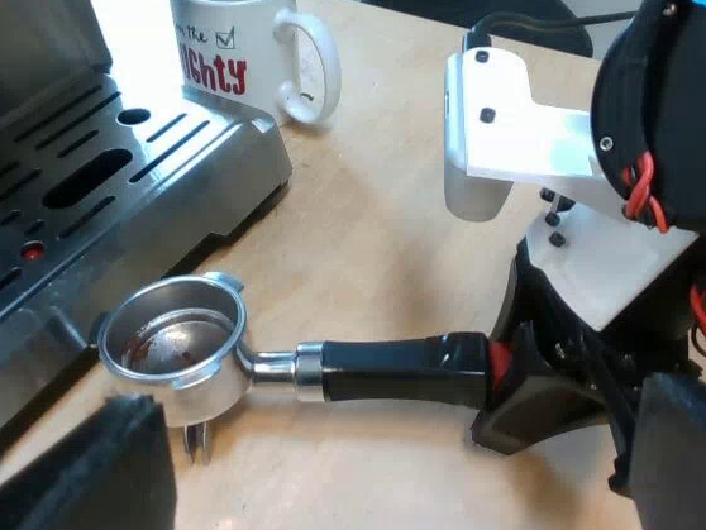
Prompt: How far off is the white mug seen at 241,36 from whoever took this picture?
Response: That's 48.4 centimetres.

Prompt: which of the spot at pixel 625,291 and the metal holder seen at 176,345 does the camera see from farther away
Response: That's the metal holder seen at 176,345.

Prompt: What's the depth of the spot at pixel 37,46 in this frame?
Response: I'd estimate 44.6 centimetres.

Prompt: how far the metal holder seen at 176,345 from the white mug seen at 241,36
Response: The distance is about 23.5 centimetres.

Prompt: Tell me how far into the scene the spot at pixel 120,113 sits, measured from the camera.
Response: Maybe 44.7 centimetres.

